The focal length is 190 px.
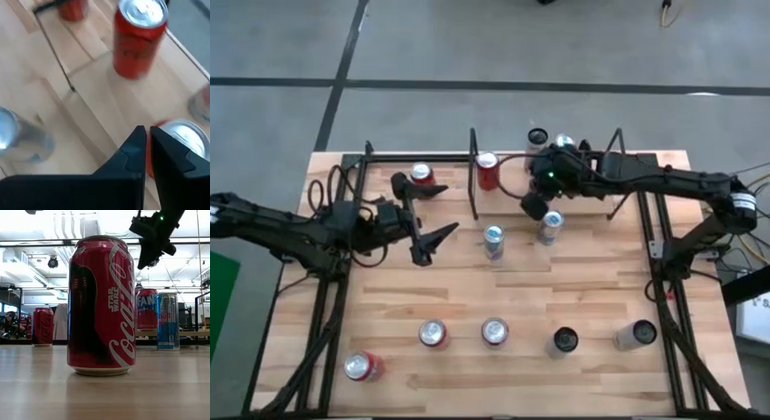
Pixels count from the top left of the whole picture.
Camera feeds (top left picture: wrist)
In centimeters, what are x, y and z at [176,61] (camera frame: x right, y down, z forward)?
(12.8, -7.8, 32.3)

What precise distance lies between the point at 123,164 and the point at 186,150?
1.04 inches

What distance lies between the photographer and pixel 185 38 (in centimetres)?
140.4

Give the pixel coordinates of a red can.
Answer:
[182, 140]

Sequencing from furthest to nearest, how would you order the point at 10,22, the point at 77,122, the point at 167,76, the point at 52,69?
the point at 10,22
the point at 52,69
the point at 77,122
the point at 167,76

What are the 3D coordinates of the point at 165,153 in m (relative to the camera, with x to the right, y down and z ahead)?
(0.023, 0.018, 0.070)

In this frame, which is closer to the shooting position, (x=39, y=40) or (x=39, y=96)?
(x=39, y=96)

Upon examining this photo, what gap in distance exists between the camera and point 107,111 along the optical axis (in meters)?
0.30

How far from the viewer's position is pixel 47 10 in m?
0.42

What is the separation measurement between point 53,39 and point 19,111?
15.4cm

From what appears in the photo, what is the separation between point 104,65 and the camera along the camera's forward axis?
1.058 ft

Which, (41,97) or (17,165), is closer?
(17,165)

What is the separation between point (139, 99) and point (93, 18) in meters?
0.22

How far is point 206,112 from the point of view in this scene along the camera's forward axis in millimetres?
247

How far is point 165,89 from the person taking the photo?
30.6 centimetres

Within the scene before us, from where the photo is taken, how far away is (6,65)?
379 millimetres

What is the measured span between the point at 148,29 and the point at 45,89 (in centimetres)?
22.8

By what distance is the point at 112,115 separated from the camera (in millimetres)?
295
